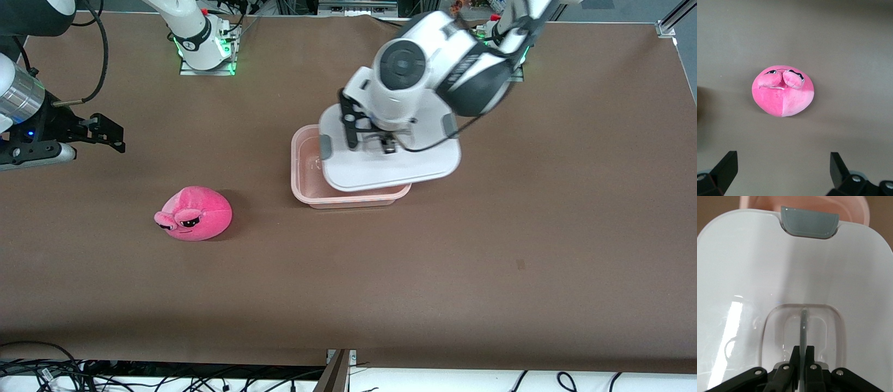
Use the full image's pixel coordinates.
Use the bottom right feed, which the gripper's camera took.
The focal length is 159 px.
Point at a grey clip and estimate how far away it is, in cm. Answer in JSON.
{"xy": [809, 225], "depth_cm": 16.5}
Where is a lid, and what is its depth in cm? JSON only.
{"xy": [738, 290], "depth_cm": 16.5}
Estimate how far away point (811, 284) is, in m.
0.180
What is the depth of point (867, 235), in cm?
17.6
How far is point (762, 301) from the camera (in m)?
0.172
